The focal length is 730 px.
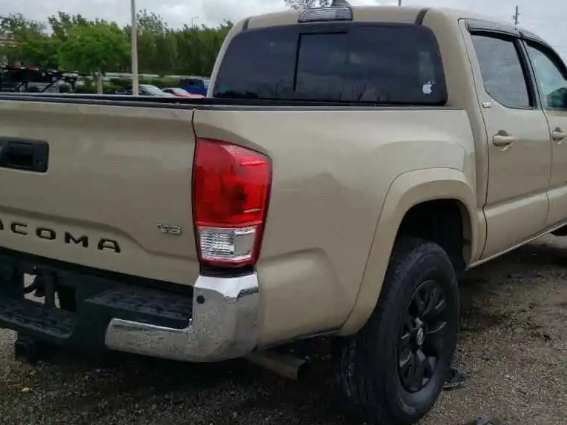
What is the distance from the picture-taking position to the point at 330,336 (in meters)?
2.94

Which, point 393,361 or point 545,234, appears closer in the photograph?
point 393,361

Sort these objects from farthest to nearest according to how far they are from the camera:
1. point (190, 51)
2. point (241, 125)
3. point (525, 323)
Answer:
point (190, 51)
point (525, 323)
point (241, 125)

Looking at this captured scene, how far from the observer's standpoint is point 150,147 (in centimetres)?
251

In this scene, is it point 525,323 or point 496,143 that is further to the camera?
point 525,323

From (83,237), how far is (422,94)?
199 cm

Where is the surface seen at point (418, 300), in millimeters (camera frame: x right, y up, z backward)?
(616, -403, -3319)

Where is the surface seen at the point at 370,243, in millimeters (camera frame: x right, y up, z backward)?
(345, -123, -2864)

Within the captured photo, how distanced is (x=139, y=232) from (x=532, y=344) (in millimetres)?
2799

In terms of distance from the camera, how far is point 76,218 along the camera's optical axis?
2761 mm

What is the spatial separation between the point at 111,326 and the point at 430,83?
2.16 m

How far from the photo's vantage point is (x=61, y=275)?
2878 millimetres

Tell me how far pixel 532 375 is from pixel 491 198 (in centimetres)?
98

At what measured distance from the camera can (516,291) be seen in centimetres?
555

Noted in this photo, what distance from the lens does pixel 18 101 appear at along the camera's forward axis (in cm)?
289

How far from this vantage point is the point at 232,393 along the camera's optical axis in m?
3.70

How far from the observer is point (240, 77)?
4.55 meters

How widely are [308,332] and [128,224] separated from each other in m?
0.77

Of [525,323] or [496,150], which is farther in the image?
[525,323]

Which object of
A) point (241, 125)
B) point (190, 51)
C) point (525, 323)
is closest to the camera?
point (241, 125)

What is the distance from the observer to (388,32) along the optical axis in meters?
3.99

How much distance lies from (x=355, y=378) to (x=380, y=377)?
4.4 inches

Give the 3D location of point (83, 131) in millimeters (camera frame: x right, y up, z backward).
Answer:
(-733, 298, -2672)
